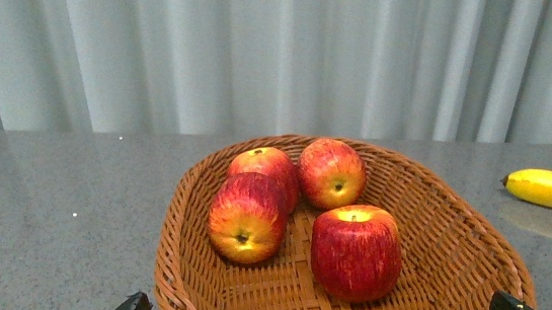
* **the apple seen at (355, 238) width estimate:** 0.062 m
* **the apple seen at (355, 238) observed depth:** 0.268 m
